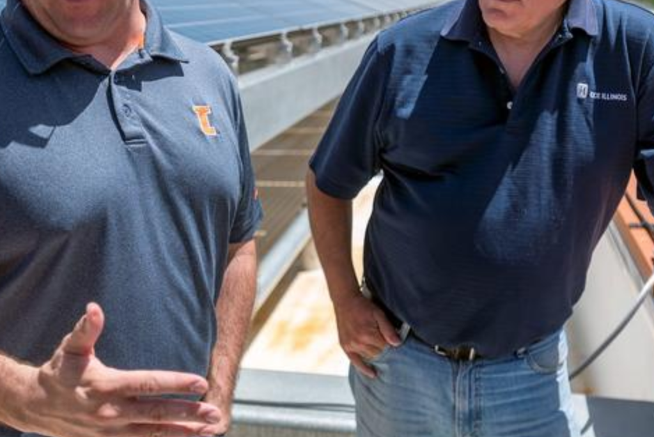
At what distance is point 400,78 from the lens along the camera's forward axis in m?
2.18

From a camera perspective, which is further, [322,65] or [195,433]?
[322,65]

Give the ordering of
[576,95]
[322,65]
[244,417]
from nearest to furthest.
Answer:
[576,95] < [244,417] < [322,65]

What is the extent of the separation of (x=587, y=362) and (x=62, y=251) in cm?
205

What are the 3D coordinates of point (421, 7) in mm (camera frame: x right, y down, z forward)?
(2218, -4985, 20930)

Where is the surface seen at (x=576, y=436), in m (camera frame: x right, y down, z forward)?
(0.64, 0.56, 2.34)

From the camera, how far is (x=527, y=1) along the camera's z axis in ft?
6.65

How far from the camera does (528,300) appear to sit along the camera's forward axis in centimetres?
218

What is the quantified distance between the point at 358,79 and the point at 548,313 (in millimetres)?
749

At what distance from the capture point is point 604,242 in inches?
220

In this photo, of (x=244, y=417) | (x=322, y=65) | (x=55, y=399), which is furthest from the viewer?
(x=322, y=65)

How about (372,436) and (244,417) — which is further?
(244,417)

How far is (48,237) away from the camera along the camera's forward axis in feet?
5.25

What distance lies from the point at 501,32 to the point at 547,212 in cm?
44

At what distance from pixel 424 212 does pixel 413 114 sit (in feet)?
0.78

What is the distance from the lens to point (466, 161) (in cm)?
214

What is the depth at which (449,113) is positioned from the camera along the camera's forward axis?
2.13 meters

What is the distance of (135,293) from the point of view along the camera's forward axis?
5.64 feet

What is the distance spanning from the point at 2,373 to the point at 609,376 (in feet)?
13.0

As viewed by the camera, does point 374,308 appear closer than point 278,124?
Yes

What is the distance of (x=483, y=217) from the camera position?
2.13 metres

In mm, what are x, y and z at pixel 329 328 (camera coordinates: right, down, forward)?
(21, 908, 7438)

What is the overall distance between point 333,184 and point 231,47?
4229 millimetres
